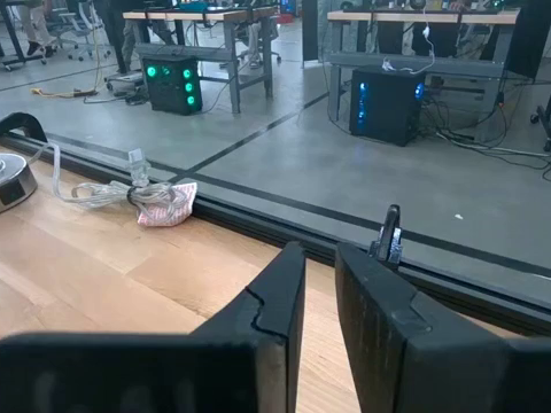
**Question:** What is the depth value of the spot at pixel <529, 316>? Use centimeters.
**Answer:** 26.0

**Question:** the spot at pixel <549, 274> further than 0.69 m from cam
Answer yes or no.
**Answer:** yes

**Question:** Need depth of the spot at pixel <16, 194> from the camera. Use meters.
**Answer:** 0.457

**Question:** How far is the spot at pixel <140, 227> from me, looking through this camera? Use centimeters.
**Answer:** 40.5

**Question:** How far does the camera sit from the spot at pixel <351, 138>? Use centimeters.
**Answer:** 251.6

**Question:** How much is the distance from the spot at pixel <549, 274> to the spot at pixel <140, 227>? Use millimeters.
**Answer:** 1493

